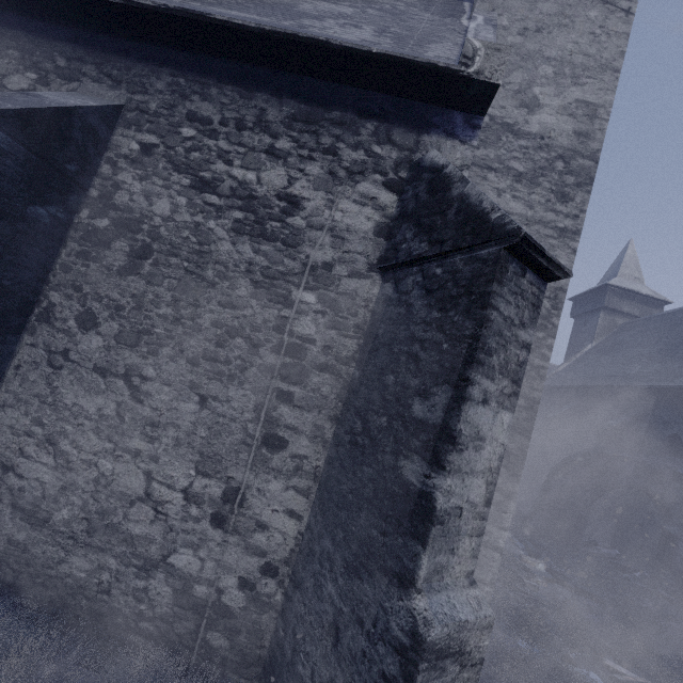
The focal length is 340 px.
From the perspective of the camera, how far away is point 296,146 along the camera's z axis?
405 centimetres

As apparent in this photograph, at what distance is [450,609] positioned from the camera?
2164mm

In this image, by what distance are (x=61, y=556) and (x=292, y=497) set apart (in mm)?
2513

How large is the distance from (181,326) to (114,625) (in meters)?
3.12

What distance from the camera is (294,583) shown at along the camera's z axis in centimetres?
334

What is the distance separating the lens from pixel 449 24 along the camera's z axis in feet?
21.4

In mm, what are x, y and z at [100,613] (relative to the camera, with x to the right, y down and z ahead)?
(-2451, 2767, 3479)

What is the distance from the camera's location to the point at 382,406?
9.89 ft

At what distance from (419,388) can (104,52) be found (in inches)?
226

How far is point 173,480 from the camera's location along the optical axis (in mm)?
3615

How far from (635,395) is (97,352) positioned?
65.9 ft

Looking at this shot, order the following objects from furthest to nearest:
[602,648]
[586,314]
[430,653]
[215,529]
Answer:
1. [586,314]
2. [602,648]
3. [215,529]
4. [430,653]

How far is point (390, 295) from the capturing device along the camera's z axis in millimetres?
3525

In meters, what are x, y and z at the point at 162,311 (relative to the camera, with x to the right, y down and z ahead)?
(-2.03, -0.34, 3.87)

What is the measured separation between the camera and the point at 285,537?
348cm

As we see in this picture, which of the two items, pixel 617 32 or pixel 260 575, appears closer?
pixel 260 575

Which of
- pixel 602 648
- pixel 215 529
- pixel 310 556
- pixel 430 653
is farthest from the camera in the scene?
pixel 602 648

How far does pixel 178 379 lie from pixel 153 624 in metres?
2.46

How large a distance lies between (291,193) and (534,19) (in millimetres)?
6916

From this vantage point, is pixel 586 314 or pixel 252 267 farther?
pixel 586 314

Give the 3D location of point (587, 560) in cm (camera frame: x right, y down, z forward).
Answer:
(804, 716, 1116)

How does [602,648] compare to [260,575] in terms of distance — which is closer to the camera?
[260,575]

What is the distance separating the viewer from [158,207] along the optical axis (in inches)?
159
